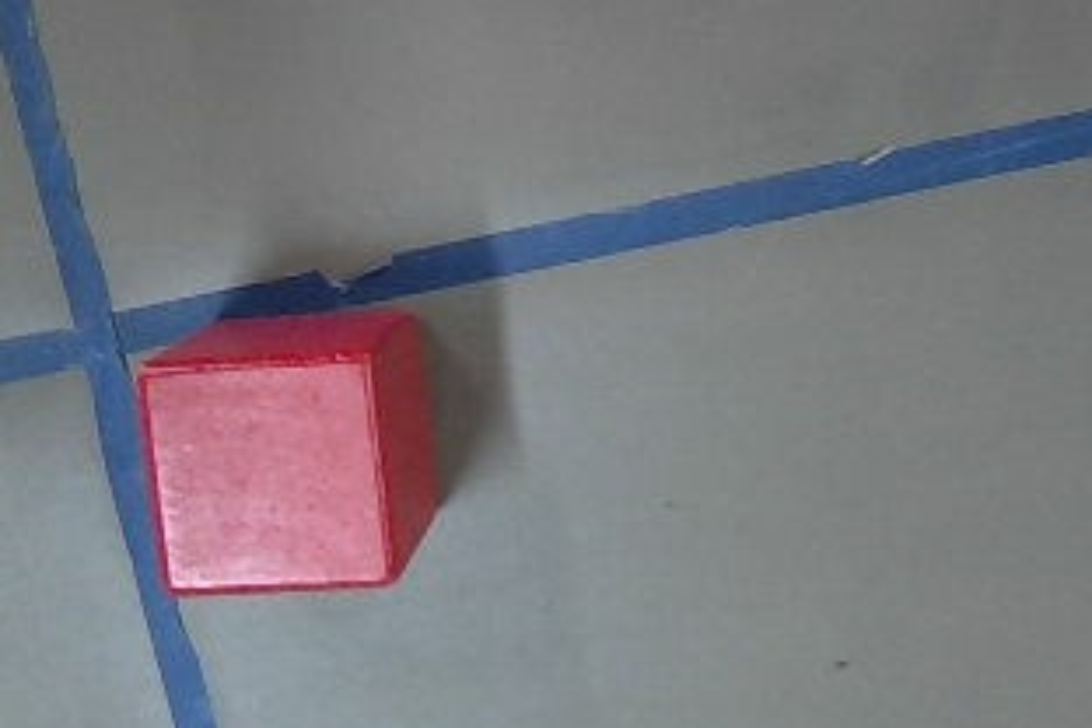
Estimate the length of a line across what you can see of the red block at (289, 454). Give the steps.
True span ≈ 5.9 cm
Edge pixels: (151, 466), (430, 443)
Span in pixels = √((430 − 151)² + (466 − 443)²) = 280 px
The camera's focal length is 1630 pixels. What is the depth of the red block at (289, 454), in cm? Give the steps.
Depth = focal length × true span ÷ span in pixels = 1630 × 5.9 ÷ 280 = 34.3 cm
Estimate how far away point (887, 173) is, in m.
0.355
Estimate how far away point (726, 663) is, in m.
0.377
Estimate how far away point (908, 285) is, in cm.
35.9
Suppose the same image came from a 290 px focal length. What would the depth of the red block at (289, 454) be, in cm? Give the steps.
Depth = focal length × true span ÷ span in pixels = 290 × 5.9 ÷ 280 = 6.1 cm
